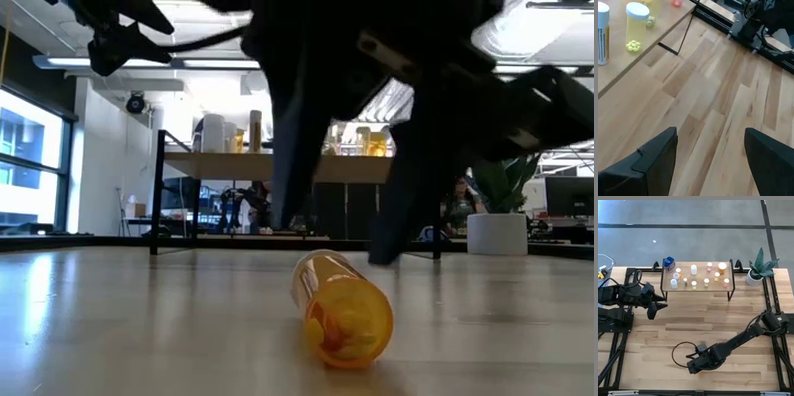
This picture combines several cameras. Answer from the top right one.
State the distance between the gripper fingertips and the white vial at <599, 32>. Answer: roughly 17.0 centimeters
Which way is the yellow bottle at <637, 25> from the hand, and how far along each of the hand's axes? Answer: Move the gripper 8.9 centimeters left, 6.9 centimeters up and 16.1 centimeters forward.
